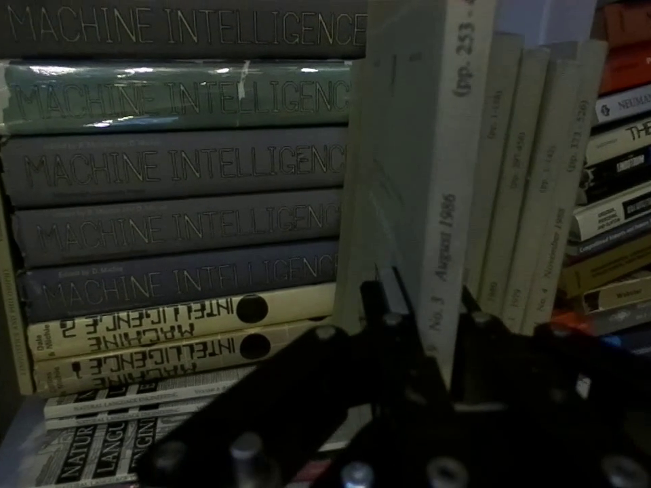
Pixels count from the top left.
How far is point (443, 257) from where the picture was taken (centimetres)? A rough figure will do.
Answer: Estimated at 12 cm.
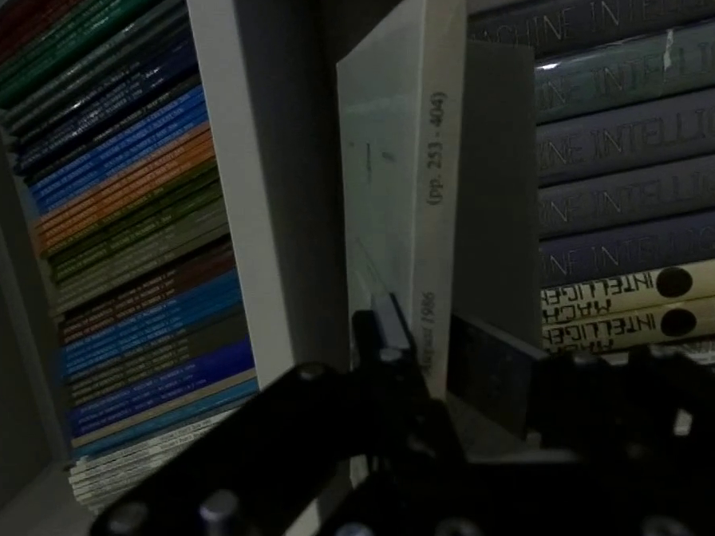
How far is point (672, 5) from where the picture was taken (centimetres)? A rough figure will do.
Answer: Estimated at 37 cm.
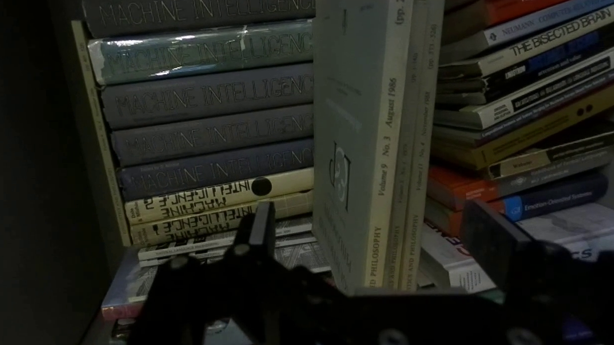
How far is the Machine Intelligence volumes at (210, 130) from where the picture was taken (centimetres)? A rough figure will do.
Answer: Estimated at 36 cm.
